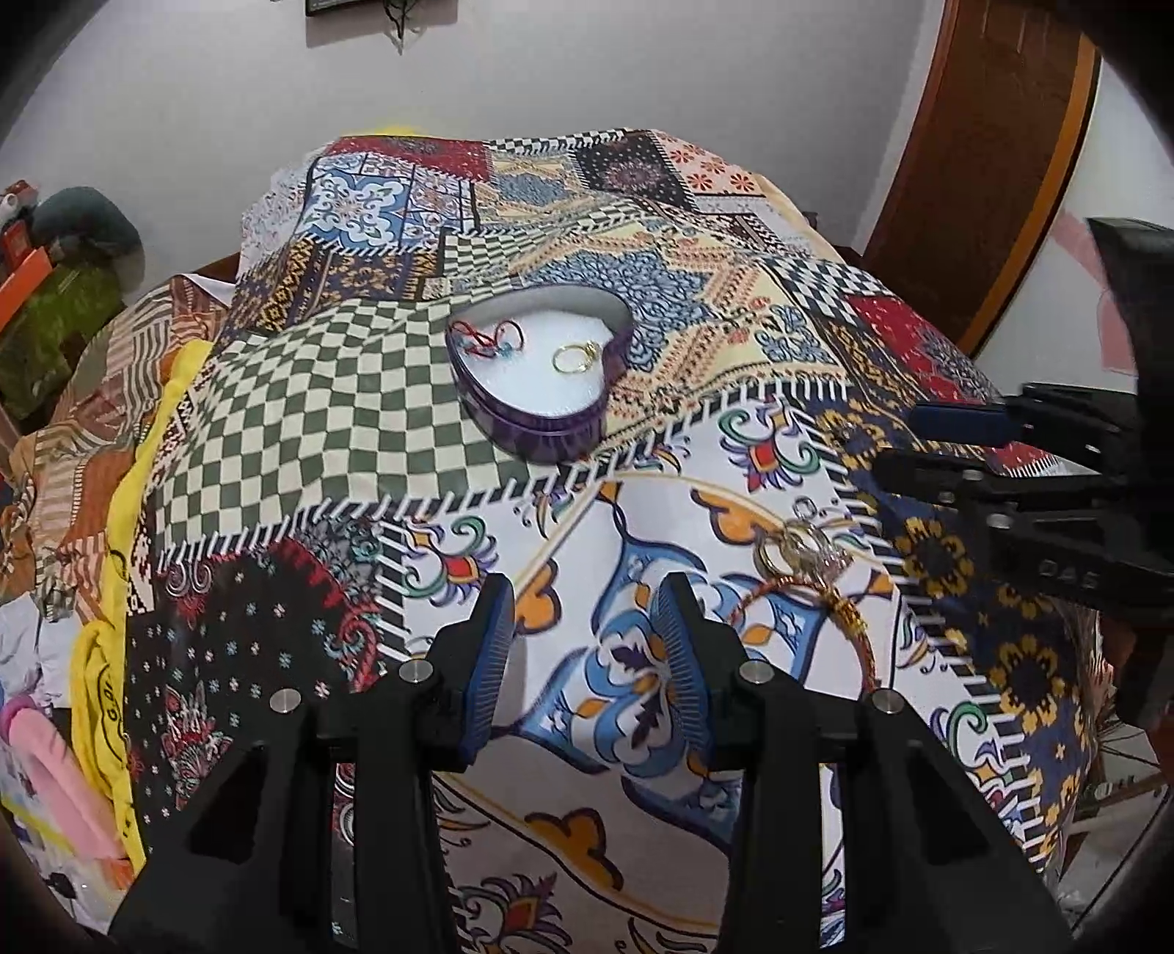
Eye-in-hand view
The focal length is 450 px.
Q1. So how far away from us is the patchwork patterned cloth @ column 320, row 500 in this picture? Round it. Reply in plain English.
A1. The range from the camera to the patchwork patterned cloth @ column 320, row 500 is 19 cm.

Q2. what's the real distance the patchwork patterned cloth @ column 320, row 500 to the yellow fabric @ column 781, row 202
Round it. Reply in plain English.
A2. The straight-line distance between the patchwork patterned cloth @ column 320, row 500 and the yellow fabric @ column 781, row 202 is 74 cm.

